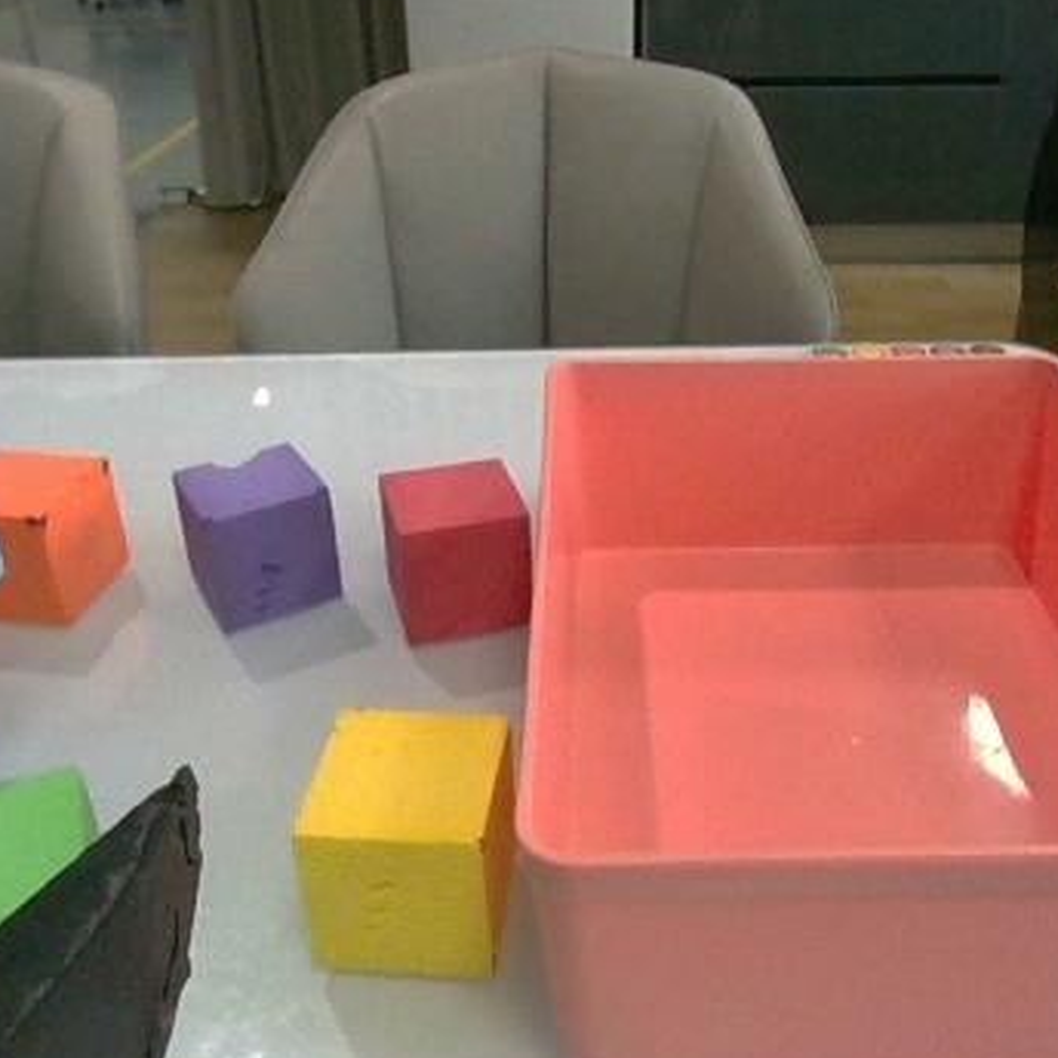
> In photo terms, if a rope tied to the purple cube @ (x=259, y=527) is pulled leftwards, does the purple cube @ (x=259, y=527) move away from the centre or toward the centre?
away from the centre
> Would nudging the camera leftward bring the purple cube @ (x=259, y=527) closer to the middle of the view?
yes
